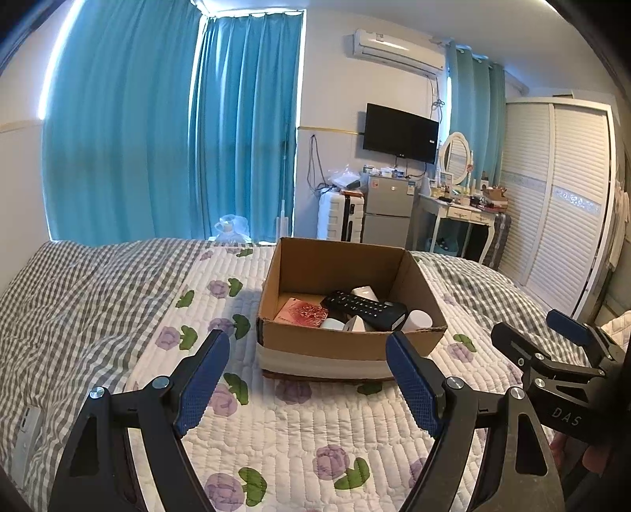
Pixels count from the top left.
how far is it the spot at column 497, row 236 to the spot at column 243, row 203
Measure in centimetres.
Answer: 251.7 centimetres
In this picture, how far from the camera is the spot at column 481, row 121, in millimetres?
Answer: 1643 millimetres
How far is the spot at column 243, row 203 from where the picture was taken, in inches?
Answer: 84.4 inches
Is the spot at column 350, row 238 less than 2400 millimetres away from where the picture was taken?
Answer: yes
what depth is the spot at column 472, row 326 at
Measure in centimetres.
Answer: 36.6 centimetres
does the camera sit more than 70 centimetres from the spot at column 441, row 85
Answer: yes
